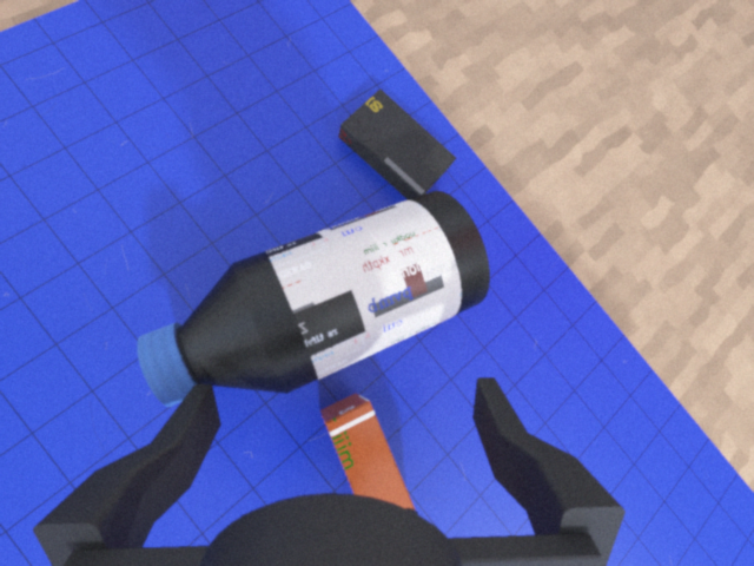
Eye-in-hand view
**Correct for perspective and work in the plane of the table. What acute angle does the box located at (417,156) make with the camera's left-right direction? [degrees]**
40°

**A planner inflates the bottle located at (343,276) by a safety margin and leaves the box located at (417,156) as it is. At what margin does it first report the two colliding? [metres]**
0.01 m

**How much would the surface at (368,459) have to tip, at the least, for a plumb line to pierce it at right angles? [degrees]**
0°

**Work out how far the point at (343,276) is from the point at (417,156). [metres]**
0.10 m

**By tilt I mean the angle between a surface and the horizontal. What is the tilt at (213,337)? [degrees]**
31°

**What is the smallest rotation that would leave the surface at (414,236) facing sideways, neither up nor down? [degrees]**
75°

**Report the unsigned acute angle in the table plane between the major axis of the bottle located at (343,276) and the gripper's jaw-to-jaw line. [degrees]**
23°

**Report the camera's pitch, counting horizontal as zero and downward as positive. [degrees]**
74°

